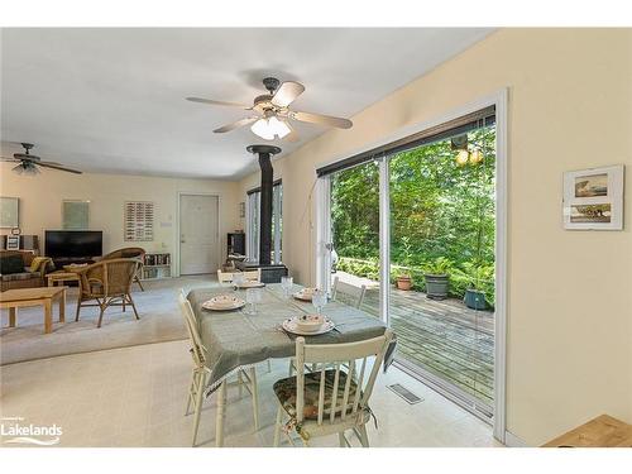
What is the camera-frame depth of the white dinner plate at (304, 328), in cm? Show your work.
Edge pixels: (281, 325), (334, 328)
Actual size across the view ≈ 29.4 cm
Size in the image = √((334 - 281)² + (328 - 325)²) = 53 px
Focal length ≈ 310 px
Distance from the camera = focal length × actual size / size in the image = 310 × 29.4 / 53 = 172.0 cm
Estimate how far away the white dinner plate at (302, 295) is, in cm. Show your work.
Edge pixels: (292, 295), (313, 295)
Actual size across the view ≈ 16.1 cm
Size in the image = 313 - 292 = 21 px
Distance from the camera = focal length × actual size / size in the image = 310 × 16.1 / 21 = 237.7 cm
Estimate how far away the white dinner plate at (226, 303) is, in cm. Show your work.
Edge pixels: (201, 304), (245, 304)
Actual size across the view ≈ 29.5 cm
Size in the image = 245 - 201 = 44 px
Distance from the camera = focal length × actual size / size in the image = 310 × 29.5 / 44 = 207.8 cm
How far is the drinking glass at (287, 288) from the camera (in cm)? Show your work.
Edge pixels: (288, 276), (287, 297)
Actual size across the view ≈ 17.5 cm
Size in the image = √((288 - 287)² + (297 - 276)²) = 21 px
Distance from the camera = focal length × actual size / size in the image = 310 × 17.5 / 21 = 258.3 cm
